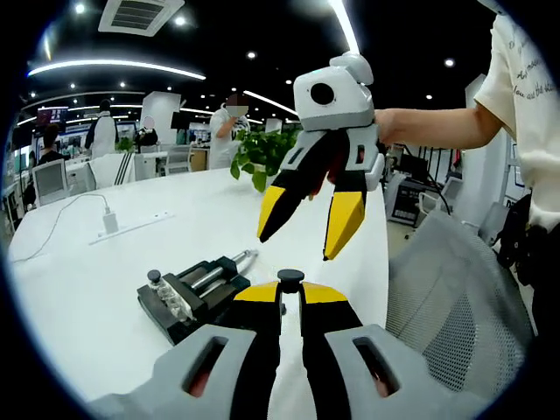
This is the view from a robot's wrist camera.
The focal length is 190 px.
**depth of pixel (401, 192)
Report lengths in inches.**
Around 97.4 in

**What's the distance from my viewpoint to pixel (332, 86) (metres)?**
Around 0.135 m

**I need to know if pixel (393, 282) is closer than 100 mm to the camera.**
No

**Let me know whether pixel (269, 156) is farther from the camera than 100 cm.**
No

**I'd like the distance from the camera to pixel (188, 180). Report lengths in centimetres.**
Around 91.8 cm

